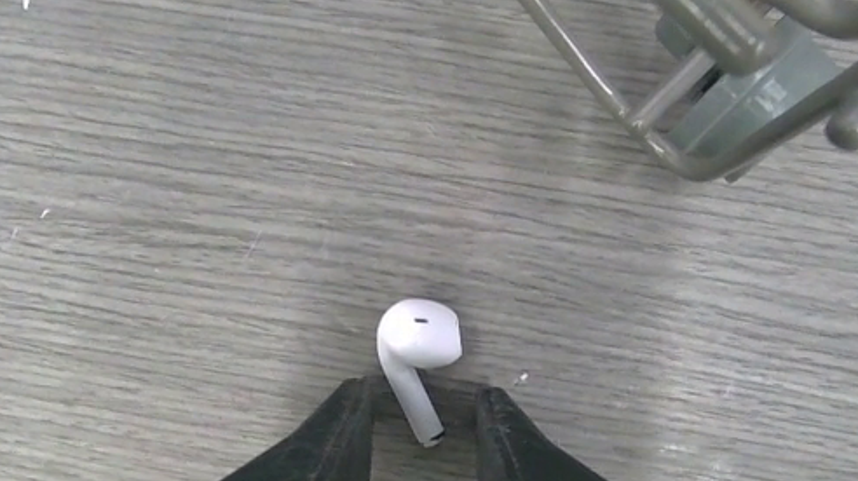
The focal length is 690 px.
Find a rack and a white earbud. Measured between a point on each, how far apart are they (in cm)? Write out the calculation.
Rack: pixel (742, 98), depth ≈ 11.2 cm
White earbud: pixel (415, 337), depth ≈ 14.1 cm
Gap in the image plane ≈ 6.8 cm
Depth gap = 14.1 − 11.2 = 2.9 cm
Total distance = √(gap in the image plane² + depth gap²) = √(6.8² + 2.9²) = 7.4 cm
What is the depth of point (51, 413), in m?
0.155
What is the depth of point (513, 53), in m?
0.152
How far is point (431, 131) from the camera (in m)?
0.153
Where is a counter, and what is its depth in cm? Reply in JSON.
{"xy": [84, 171], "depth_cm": 15.6}
